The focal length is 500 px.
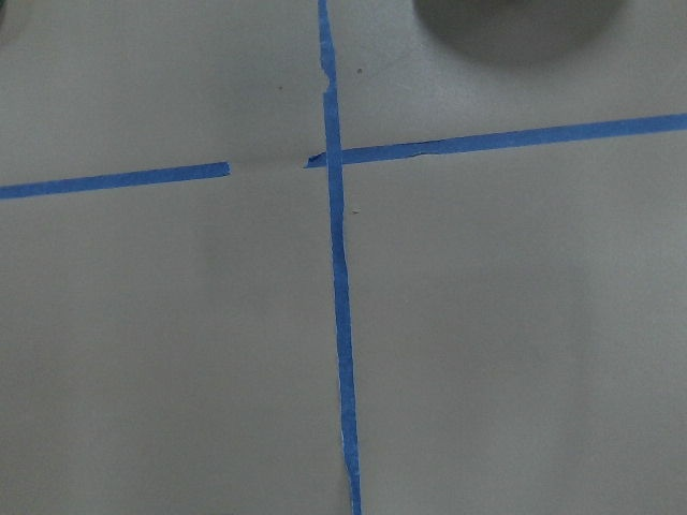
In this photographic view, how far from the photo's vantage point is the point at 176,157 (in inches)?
13.49

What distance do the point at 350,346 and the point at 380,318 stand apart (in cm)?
2.6

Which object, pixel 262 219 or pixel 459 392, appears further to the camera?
pixel 262 219

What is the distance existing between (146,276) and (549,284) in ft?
0.86

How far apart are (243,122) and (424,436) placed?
23.7 cm

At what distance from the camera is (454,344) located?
0.31 m

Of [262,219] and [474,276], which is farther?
[262,219]

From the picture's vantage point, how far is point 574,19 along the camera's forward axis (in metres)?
0.31

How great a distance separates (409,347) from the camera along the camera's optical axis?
0.31 m

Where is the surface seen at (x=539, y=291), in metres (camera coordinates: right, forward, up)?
(0.119, 0.305, -0.022)

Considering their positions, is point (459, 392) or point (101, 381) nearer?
point (459, 392)

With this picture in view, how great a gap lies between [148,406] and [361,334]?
0.15 meters

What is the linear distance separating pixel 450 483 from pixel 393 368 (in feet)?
0.25

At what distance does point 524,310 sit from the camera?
1.001 feet

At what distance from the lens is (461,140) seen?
318mm

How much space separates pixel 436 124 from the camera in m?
0.32

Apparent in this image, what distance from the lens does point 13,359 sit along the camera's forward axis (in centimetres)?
34.9

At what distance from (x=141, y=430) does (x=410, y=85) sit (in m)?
0.29

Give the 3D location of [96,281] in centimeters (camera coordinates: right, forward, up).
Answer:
(-17.3, 34.4, -1.8)

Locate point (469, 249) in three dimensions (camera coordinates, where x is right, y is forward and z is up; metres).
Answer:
(0.078, 0.312, 0.004)

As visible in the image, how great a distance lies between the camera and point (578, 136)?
308 mm
